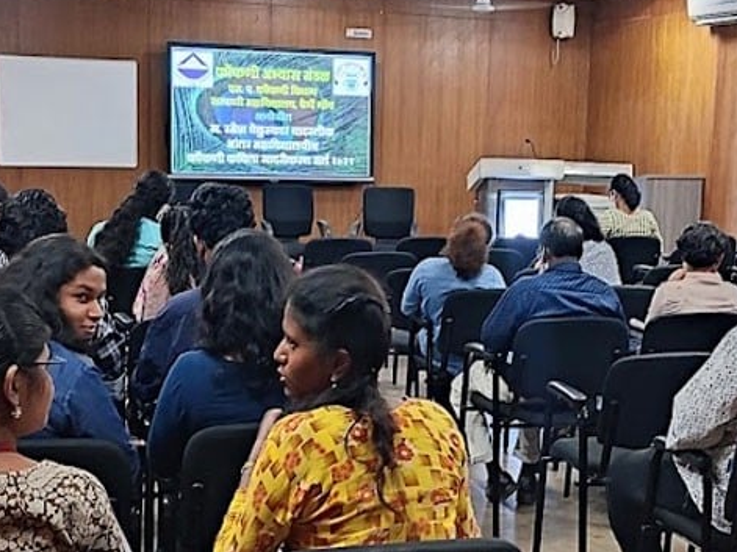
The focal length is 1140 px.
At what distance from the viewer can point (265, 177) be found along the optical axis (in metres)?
11.7

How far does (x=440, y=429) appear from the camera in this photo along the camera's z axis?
78.9 inches

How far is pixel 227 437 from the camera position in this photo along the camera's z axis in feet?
7.86

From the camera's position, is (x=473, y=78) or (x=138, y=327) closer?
(x=138, y=327)

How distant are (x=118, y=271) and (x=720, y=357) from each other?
3.33 meters

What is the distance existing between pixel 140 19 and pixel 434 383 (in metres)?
7.14

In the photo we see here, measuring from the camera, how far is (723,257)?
4852mm

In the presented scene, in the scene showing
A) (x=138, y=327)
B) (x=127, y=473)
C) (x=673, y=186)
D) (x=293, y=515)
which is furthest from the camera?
(x=673, y=186)

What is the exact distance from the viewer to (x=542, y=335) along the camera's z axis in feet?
13.5

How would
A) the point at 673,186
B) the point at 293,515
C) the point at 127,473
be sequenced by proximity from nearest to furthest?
the point at 293,515
the point at 127,473
the point at 673,186

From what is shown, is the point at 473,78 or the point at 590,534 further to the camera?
the point at 473,78

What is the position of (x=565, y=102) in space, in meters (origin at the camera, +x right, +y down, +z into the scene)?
(2.26, -1.99, 13.04)

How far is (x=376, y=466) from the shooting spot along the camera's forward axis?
1904mm

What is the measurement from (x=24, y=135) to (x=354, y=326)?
9570mm

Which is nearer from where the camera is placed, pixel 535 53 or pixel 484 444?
pixel 484 444

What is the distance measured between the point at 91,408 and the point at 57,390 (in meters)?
0.09

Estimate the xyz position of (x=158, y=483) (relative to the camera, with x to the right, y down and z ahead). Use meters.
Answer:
(-0.55, 0.54, 2.96)

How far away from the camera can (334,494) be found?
74.2 inches

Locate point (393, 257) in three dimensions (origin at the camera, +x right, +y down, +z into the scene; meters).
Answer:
(0.15, -0.11, 6.67)

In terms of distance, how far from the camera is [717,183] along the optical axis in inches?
434

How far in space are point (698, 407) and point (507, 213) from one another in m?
8.38

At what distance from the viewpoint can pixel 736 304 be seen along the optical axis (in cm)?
464

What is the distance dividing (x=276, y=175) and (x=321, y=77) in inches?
44.8
